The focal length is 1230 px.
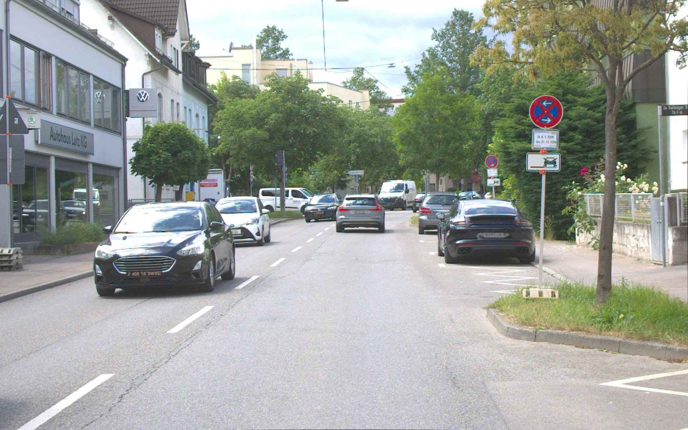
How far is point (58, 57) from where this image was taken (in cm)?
4042

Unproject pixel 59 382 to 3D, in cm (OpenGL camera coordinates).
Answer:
(-222, -134, -965)

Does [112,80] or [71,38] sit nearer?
[71,38]

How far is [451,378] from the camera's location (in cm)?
984

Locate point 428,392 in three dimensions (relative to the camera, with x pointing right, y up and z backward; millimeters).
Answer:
(648, -1351, -9203)

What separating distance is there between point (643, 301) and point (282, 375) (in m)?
6.08

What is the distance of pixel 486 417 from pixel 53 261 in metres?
19.1

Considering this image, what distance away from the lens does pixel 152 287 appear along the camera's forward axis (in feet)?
64.2

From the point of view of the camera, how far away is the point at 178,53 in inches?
2487

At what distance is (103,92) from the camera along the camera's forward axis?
4601 cm

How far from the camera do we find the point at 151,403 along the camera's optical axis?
8.68 meters

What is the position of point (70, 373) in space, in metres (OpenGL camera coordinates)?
(-2.25, -1.34, -10.16)

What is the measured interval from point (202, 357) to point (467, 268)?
13889mm

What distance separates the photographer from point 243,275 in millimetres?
21856

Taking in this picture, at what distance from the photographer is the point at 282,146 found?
257ft

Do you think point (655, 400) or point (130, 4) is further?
point (130, 4)

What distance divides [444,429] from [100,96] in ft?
130

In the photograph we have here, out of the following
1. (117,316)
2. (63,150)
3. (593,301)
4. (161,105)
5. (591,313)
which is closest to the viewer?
(591,313)

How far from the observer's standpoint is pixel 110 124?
4700 centimetres

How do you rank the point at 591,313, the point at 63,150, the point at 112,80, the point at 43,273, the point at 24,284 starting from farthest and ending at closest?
1. the point at 112,80
2. the point at 63,150
3. the point at 43,273
4. the point at 24,284
5. the point at 591,313

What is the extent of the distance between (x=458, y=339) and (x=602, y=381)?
2862 millimetres

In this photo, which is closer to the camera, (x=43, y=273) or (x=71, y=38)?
(x=43, y=273)

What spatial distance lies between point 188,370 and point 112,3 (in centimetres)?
5039
